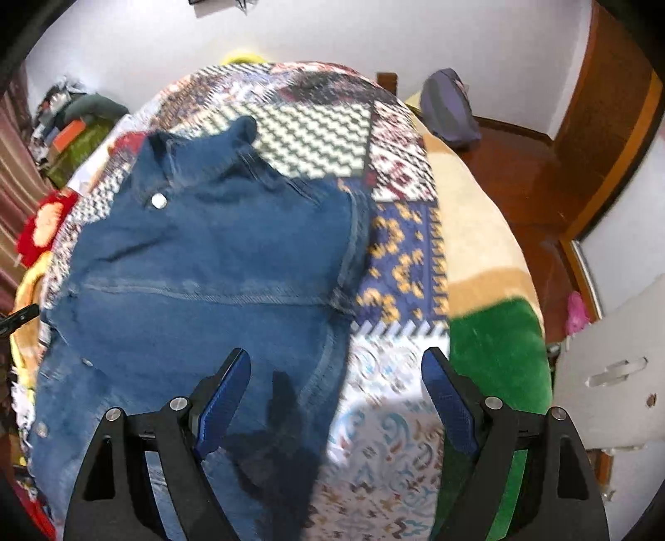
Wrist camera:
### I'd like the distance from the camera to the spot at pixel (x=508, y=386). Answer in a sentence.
Its depth is about 12.6 centimeters.

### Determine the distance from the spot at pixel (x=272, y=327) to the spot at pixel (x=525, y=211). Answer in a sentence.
It's about 127.0 centimeters.

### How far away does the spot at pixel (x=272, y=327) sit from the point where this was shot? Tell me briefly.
Depth: 17.1 centimeters.

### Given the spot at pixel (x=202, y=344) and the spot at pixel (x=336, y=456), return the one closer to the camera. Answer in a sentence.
Pretty sure it's the spot at pixel (x=336, y=456).

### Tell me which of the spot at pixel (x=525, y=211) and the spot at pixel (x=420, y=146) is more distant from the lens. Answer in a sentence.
That would be the spot at pixel (x=525, y=211).

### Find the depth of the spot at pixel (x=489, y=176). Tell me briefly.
About 104.9 centimeters from the camera.

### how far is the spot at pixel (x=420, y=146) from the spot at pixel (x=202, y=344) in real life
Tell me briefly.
Just about 31.3 centimeters.

